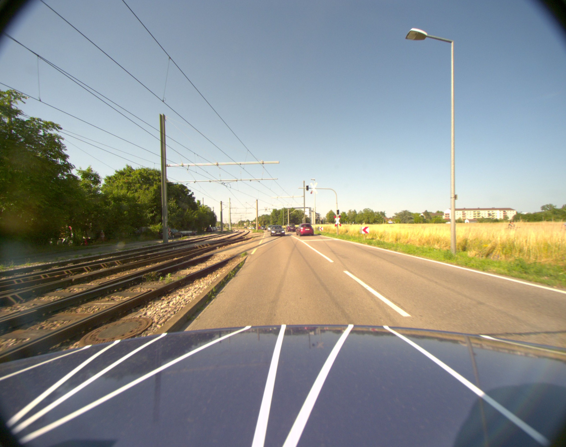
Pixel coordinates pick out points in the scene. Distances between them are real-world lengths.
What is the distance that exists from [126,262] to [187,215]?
1163 inches

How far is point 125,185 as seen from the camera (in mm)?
33619

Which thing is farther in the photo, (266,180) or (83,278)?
(266,180)

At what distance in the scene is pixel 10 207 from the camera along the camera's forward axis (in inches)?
443

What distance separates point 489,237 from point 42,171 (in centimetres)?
2495

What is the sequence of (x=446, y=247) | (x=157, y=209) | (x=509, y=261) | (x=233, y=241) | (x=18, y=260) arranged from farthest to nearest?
(x=157, y=209) → (x=233, y=241) → (x=18, y=260) → (x=446, y=247) → (x=509, y=261)

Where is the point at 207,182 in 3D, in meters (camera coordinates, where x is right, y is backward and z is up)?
(-7.35, -18.96, 4.13)

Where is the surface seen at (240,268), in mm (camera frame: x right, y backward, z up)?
(-1634, -7410, -1588)

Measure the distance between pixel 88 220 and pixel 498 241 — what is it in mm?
32429

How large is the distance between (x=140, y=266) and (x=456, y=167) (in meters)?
13.2

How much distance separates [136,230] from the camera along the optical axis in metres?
26.4

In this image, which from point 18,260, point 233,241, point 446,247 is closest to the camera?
point 446,247

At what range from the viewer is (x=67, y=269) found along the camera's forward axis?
28.6 ft

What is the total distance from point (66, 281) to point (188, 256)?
5.36m

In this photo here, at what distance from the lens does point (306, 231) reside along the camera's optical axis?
22434 millimetres

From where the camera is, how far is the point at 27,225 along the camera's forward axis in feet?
42.6

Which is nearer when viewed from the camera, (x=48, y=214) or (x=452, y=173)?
(x=452, y=173)

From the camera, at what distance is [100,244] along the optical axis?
21.6 meters

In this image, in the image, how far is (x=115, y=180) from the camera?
37530mm

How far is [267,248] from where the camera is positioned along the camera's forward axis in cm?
1363

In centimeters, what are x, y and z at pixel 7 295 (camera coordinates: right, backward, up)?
(-730, -524, -184)

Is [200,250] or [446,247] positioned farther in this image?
[200,250]

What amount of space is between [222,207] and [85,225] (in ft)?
84.4
